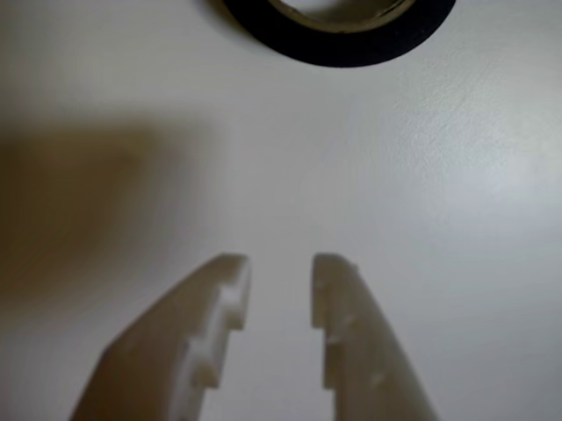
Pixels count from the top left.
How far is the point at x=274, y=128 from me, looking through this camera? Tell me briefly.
In this image, the depth of the point at x=274, y=128 is roughly 15.1 cm.
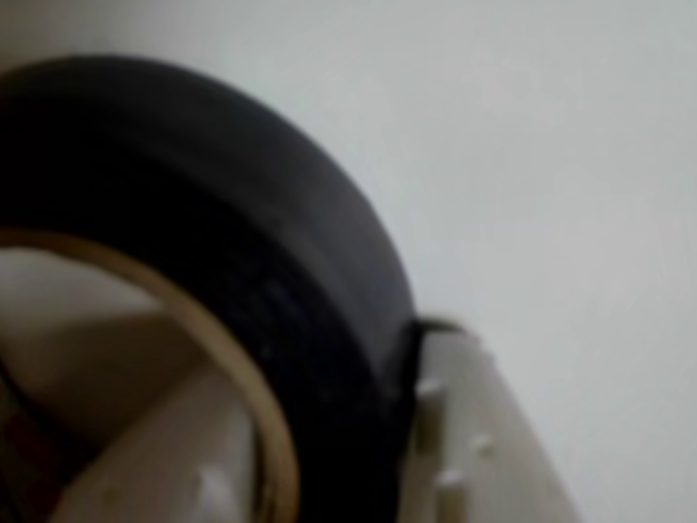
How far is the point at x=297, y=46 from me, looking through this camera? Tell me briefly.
In this image, the depth of the point at x=297, y=46 is roughly 8.2 cm.
